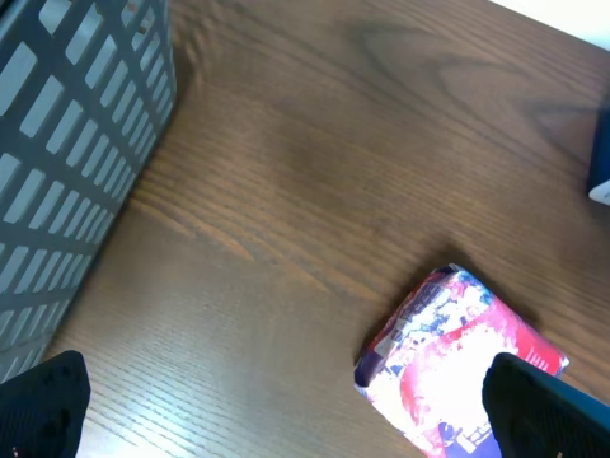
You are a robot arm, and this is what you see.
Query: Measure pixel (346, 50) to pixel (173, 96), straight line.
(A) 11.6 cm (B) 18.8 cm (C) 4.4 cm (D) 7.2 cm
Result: B
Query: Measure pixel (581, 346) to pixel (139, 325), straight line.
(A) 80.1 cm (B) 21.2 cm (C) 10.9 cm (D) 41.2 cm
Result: D
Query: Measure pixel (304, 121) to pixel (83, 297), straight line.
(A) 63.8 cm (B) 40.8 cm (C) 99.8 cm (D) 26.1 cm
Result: D
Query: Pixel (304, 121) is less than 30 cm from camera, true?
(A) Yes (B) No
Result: B
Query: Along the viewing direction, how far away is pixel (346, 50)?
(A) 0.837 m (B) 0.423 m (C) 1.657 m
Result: B
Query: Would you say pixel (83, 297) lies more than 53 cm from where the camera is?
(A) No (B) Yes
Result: A
